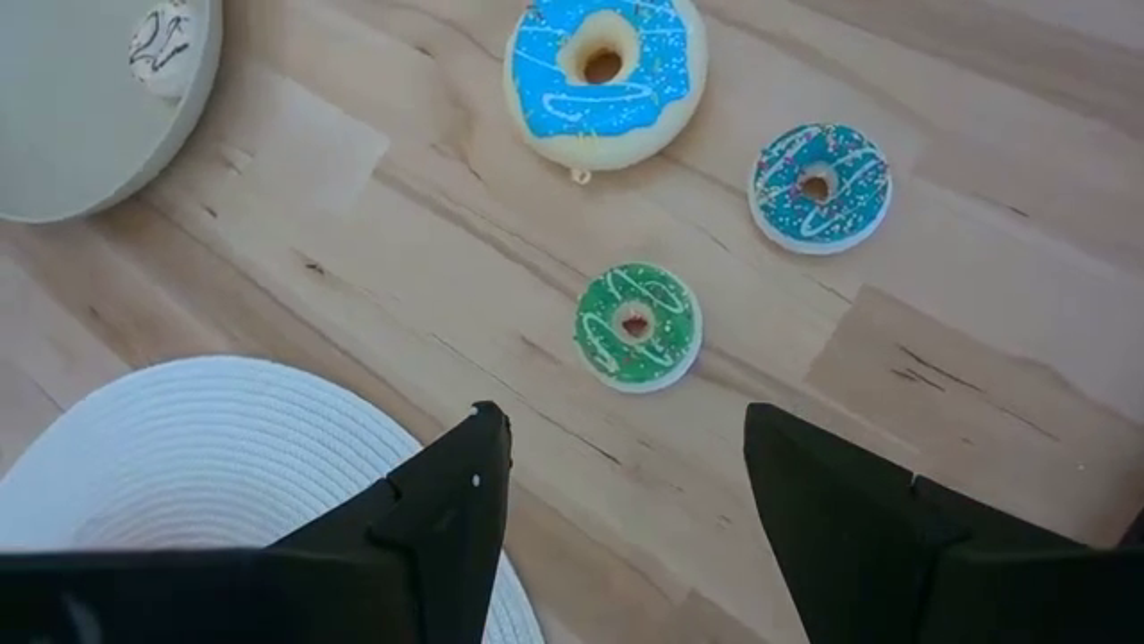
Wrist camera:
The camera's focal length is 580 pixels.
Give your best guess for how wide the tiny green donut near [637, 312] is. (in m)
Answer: 0.047 metres
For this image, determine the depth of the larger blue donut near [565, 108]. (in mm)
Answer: 224 millimetres
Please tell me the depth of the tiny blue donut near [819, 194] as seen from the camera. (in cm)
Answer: 21.4 centimetres
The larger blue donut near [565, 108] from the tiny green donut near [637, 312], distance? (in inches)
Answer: 3.3 inches
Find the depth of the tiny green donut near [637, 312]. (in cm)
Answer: 22.6 centimetres
